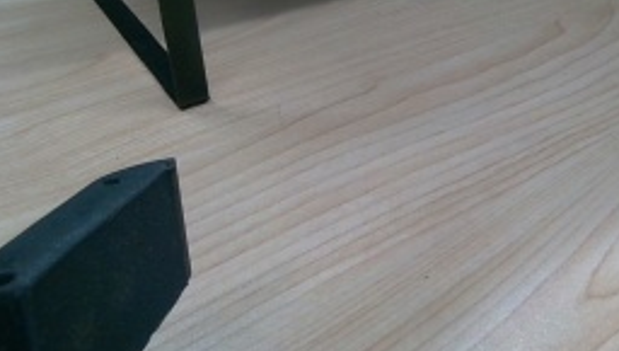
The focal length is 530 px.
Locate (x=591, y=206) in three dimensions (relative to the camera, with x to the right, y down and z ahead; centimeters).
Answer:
(11.7, 1.3, 20.6)

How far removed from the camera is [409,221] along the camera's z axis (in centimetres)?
20.6

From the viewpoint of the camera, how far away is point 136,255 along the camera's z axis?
8.1 centimetres

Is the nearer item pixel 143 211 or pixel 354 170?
pixel 143 211

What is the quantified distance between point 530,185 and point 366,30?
165 millimetres

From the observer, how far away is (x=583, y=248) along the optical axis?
18.9 centimetres

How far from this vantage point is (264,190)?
225 millimetres

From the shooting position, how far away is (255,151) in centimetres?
24.5

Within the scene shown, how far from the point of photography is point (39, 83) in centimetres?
29.9

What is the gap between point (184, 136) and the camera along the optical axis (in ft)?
0.840

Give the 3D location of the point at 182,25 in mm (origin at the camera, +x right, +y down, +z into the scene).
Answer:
(-59, -71, 254)

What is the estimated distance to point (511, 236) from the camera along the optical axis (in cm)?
19.6

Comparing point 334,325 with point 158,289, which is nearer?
point 158,289

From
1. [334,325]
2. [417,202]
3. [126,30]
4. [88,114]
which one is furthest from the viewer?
[126,30]

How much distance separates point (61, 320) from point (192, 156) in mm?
182

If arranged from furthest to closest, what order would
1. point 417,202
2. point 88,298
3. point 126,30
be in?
point 126,30 > point 417,202 > point 88,298

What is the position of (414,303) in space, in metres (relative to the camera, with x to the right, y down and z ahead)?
(0.036, 0.043, 0.177)

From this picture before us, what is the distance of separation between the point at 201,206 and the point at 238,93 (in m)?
0.085

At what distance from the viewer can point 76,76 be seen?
30.4 cm

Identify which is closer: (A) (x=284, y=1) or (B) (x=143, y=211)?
(B) (x=143, y=211)

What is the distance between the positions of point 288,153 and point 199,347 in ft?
0.321

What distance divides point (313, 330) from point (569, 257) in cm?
9.8

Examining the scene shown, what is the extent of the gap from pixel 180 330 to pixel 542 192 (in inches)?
5.92
